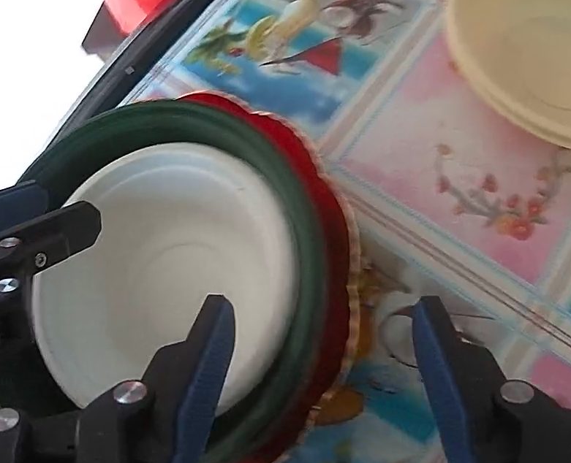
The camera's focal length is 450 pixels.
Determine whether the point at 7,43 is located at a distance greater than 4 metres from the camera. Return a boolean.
False
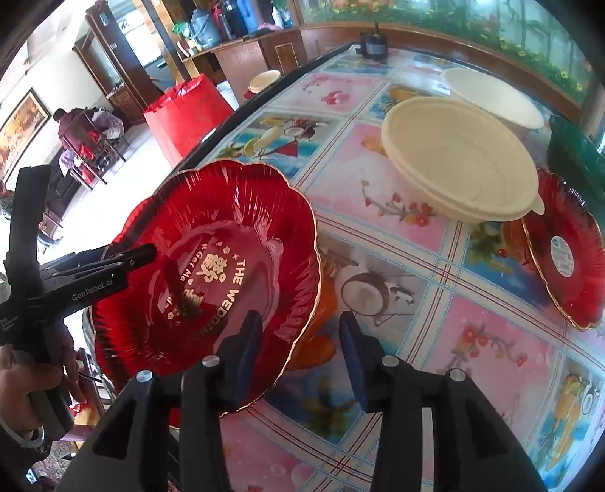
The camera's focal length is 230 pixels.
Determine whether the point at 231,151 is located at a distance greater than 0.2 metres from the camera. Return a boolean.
True
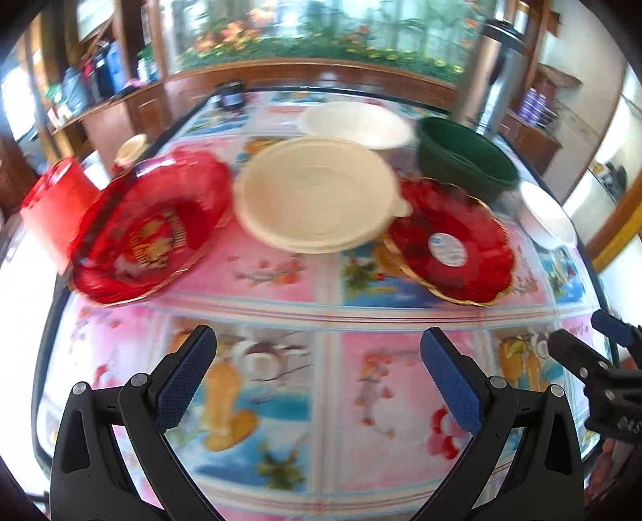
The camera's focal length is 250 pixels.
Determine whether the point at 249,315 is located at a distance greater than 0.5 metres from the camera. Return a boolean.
False
